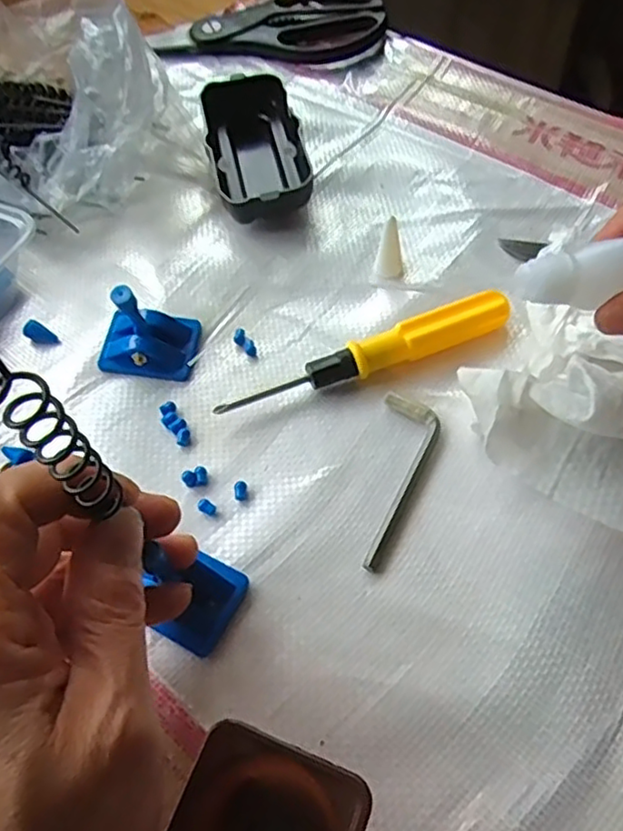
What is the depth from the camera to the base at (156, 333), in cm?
30.7
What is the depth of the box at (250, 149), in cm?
38.2
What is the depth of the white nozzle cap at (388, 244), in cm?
33.3
